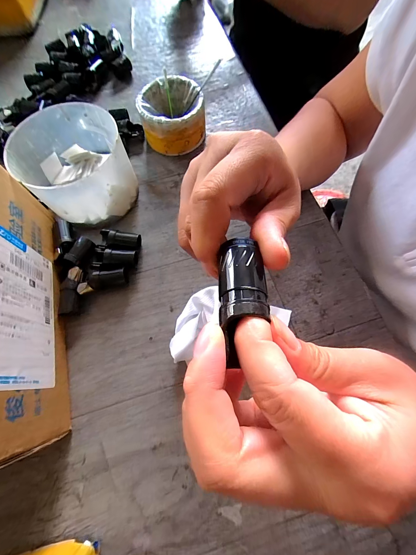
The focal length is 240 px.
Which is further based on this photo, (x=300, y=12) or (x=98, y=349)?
(x=300, y=12)

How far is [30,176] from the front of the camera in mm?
276

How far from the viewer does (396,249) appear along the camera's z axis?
0.766 feet

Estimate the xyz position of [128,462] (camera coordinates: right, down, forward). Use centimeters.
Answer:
(-7.1, 16.6, 21.7)

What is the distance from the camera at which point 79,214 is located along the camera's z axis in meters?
0.28

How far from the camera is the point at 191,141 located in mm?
328

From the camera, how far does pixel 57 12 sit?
0.49m

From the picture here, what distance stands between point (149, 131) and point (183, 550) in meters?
0.43

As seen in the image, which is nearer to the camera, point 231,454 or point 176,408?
point 231,454

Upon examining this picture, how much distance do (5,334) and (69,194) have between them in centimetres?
14.4

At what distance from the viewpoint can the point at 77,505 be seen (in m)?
0.21

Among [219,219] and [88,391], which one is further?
[88,391]

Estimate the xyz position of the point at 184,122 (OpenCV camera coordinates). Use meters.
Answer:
(-0.029, -0.191, 0.297)

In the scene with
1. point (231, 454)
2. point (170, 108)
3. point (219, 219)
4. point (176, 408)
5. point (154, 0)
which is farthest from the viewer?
point (154, 0)

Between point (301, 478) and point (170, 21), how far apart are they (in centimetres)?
64.8

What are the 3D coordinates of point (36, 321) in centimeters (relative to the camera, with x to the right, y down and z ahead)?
(-15.5, 3.9, 21.8)

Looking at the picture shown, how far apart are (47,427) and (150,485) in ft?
0.33

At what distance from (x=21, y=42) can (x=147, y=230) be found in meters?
0.45

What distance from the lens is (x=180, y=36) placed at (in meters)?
0.43

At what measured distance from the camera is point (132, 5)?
1.525 feet

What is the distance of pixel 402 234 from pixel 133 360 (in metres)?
0.29

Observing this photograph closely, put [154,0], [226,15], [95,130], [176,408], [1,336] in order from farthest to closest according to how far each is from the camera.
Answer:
[226,15] → [154,0] → [95,130] → [176,408] → [1,336]

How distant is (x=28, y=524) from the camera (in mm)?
203
